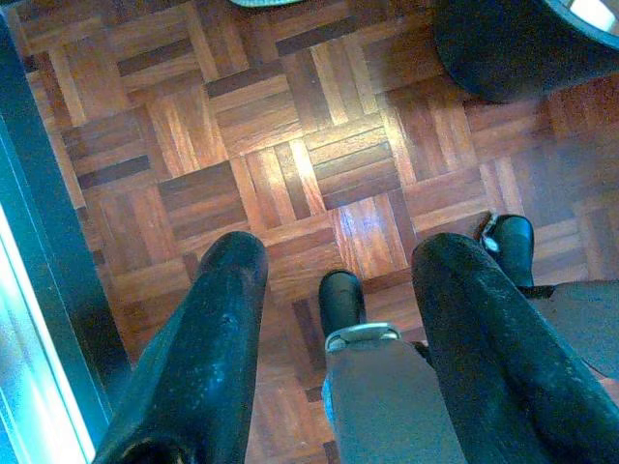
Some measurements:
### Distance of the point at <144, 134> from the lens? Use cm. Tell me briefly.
The point at <144, 134> has a depth from the camera of 63.2 cm.

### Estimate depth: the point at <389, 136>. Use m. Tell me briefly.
The z-distance from the camera to the point at <389, 136> is 0.625 m.

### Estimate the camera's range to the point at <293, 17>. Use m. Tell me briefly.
Measured from the camera, the point at <293, 17> is 0.608 m away.

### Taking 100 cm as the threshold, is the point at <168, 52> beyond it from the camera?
no

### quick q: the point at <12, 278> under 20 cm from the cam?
no

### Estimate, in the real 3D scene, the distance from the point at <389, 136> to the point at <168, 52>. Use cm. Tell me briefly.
The point at <389, 136> and the point at <168, 52> are 37.4 cm apart.

